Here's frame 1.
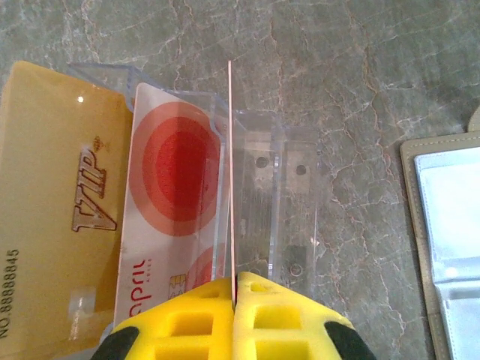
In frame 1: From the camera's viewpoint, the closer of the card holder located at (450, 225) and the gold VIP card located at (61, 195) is the gold VIP card.
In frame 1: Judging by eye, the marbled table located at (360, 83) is 187 millimetres from the camera.
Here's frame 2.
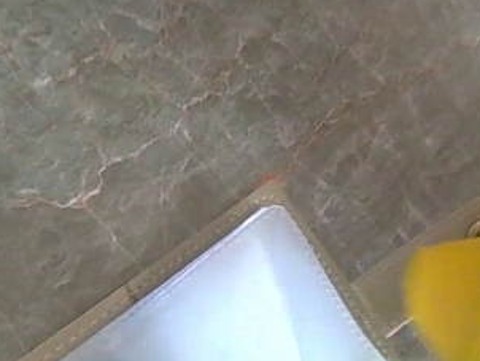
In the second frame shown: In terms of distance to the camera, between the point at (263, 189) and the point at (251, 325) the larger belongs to the point at (263, 189).
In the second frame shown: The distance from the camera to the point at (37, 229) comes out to 150 millimetres.
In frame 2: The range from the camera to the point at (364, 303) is 194 millimetres.
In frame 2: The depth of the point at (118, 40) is 183 millimetres.
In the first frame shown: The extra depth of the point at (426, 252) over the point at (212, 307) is 101 millimetres.
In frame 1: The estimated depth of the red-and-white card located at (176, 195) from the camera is 115 millimetres.
